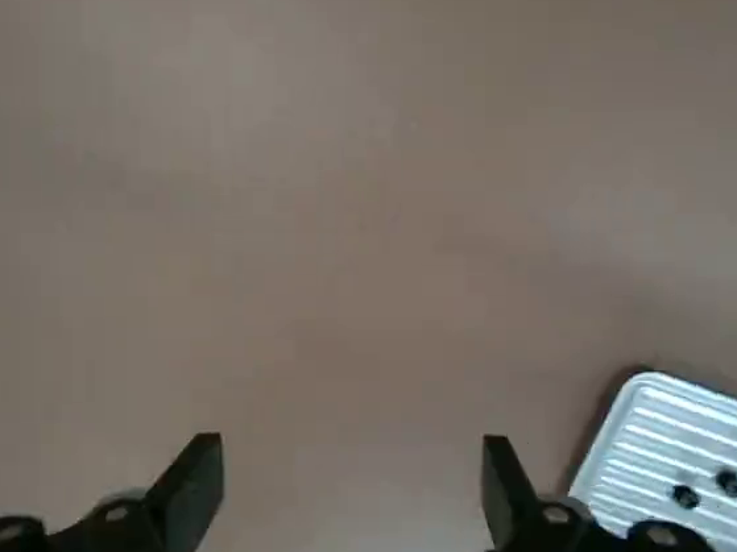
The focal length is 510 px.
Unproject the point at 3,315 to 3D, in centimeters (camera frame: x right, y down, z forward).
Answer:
(-37.4, 4.1, 52.8)

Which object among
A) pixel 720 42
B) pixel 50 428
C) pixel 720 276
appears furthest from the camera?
pixel 50 428

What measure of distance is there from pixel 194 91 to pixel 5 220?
0.760 feet

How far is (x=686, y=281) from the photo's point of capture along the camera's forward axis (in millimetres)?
463

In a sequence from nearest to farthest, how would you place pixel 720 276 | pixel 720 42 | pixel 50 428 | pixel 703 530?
pixel 720 42
pixel 720 276
pixel 703 530
pixel 50 428

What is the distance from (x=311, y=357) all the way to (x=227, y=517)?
21.1 cm

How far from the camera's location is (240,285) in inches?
19.68

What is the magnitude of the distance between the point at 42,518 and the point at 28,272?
0.28 metres

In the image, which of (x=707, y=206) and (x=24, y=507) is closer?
(x=707, y=206)

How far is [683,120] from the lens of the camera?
0.43 metres

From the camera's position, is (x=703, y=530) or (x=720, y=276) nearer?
(x=720, y=276)

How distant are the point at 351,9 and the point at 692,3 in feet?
0.93

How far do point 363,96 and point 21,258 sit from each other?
0.37 m

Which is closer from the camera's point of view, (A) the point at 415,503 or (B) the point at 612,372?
(B) the point at 612,372

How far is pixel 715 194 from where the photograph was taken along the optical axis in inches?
17.52

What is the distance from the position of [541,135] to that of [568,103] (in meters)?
0.04

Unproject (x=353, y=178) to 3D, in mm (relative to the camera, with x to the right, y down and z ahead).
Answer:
(-13, -89, 470)

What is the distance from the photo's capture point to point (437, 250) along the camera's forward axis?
47.7cm

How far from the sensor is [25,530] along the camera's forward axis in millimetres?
97

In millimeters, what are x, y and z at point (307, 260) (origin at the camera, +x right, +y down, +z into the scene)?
(-57, -15, 489)

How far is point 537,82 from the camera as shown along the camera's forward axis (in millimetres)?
440

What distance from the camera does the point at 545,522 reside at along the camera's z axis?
95 mm

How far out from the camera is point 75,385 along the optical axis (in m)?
0.54
